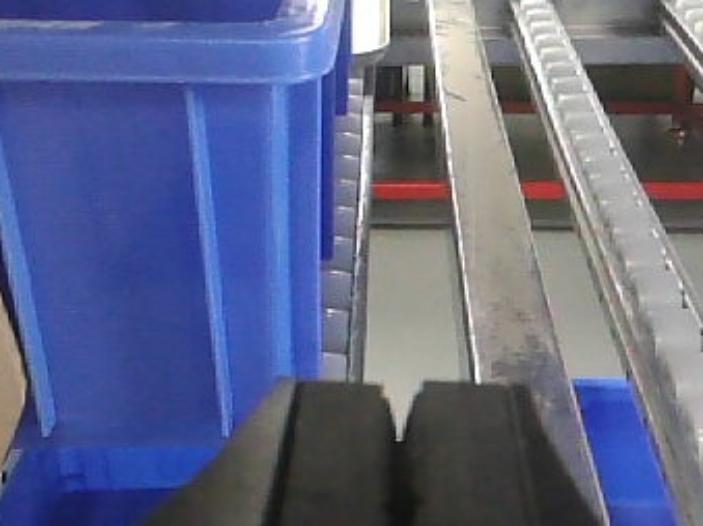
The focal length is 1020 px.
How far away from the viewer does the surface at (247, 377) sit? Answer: 36.3 cm.
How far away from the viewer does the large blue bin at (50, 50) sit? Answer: 28.1 cm.
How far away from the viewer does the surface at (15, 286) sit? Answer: 34.1 cm.
